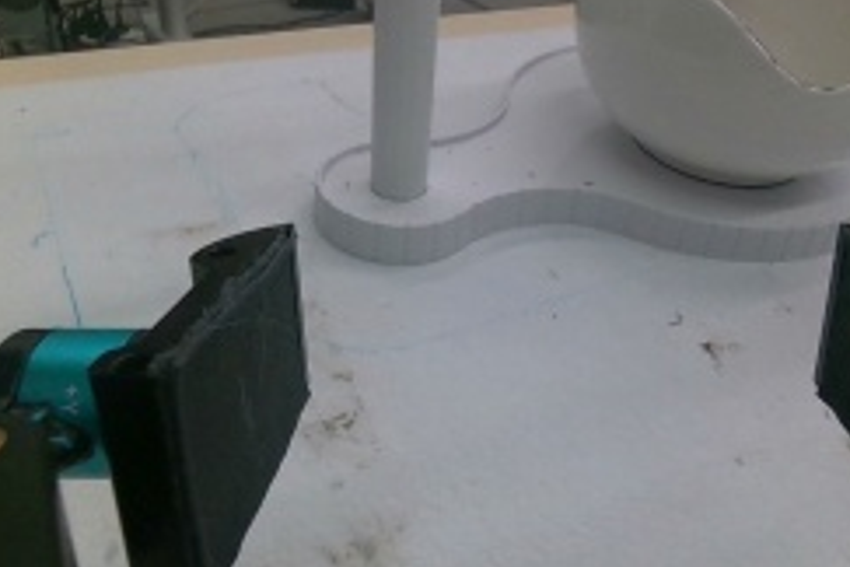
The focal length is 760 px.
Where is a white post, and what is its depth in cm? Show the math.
Location: (407, 117)
Edges: (374, 22), (433, 25)
Size in pixels = √((433 − 374)² + (25 − 22)²) = 59 px
Real size ≈ 1.8 cm
Distance from the camera = focal length × real size ÷ size in pixels = 760 × 1.8 ÷ 59 = 23.2 cm
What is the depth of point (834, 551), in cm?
19.2
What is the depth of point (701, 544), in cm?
18.9
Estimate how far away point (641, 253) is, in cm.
28.3
